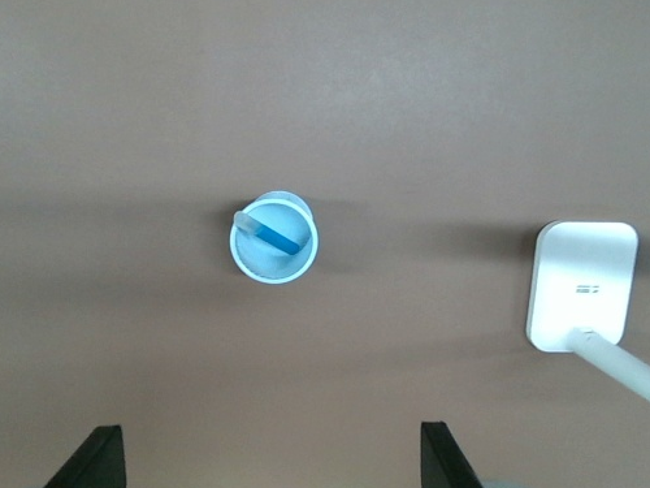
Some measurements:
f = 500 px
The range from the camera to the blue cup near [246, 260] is 21.2 inches.
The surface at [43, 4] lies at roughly 21.3 inches from the camera.
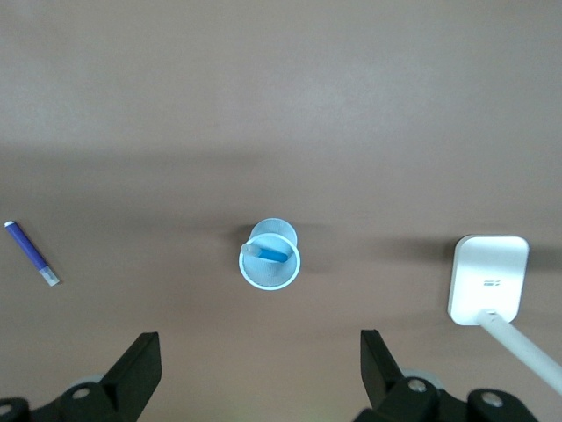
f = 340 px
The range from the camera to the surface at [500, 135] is 21.4 inches.
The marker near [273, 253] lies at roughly 22.9 inches from the camera.
